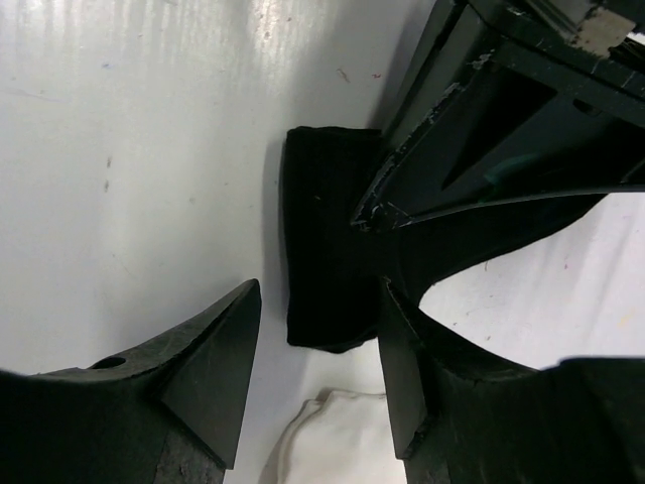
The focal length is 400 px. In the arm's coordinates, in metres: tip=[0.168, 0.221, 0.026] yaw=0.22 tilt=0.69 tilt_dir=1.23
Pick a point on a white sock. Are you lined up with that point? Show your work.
White sock: pixel (333, 439)
Where the gripper would land if it went straight down: (309, 281)
Gap right in the image ~ 0.014 m
Gap up in the image ~ -0.090 m
Image right, in the arm's axes = (cos(yaw), sin(yaw)) = (cos(0.22), sin(0.22)) = (0.976, 0.218)
Image up, in the arm's axes = (-sin(yaw), cos(yaw)) = (-0.218, 0.976)
Move = gap right * image right + gap up * image up = 0.014 * (0.976, 0.218) + (-0.090) * (-0.218, 0.976) = (0.033, -0.085) m
Goal = tip + move = (0.168, 0.221) + (0.033, -0.085) = (0.201, 0.136) m
Length of the move = sqrt(0.033**2 + (-0.085)**2) = 0.091 m
Lined up (within 0.02 m)? 0.091 >= 0.02, so no
